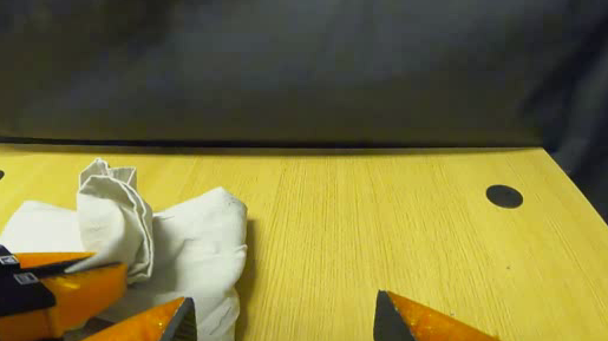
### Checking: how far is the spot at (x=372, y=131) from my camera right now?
Somewhere near 0.576 m.

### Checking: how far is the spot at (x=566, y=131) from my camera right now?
Somewhere near 0.552 m.

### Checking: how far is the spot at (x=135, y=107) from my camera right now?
Somewhere near 0.556 m.

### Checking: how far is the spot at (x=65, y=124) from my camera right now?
Somewhere near 0.576 m.

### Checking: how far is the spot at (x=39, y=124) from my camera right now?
Somewhere near 0.576 m.

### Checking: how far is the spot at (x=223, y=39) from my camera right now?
Somewhere near 0.491 m.

